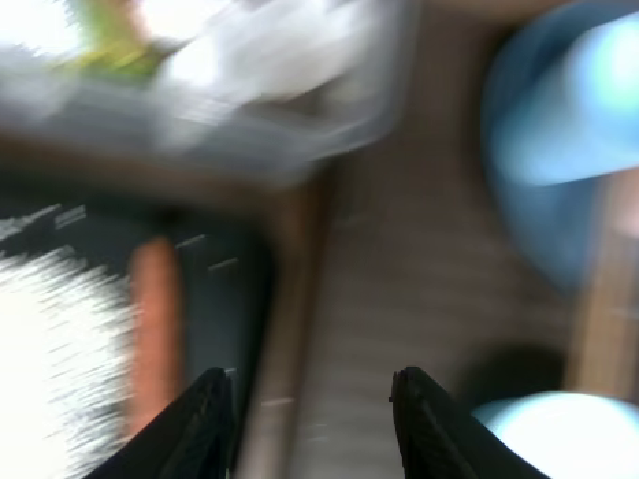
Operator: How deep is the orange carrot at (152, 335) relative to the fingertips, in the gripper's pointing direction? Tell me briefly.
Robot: 0.101 m ahead.
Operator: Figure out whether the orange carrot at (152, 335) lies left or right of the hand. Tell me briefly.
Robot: The orange carrot at (152, 335)? left.
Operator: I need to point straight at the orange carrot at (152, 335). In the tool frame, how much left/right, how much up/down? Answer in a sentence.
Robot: It's 0.075 m left and 0.068 m down.
